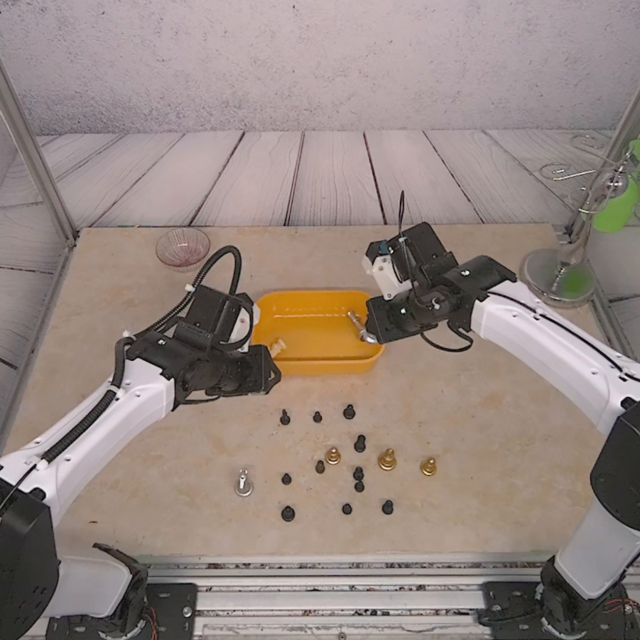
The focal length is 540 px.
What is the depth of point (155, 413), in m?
0.563
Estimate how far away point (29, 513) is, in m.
0.413
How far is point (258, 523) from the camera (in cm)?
83.2
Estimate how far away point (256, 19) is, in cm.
91.6
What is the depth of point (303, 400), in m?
0.967
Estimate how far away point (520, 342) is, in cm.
55.6
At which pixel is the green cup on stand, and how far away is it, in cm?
(611, 217), 101.4 cm
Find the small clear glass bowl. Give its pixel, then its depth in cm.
(182, 248), 118.3 cm
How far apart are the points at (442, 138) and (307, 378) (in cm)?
55.7
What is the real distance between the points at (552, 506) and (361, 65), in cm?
80.9
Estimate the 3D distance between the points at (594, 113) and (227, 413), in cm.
90.6
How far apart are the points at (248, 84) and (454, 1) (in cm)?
38.4
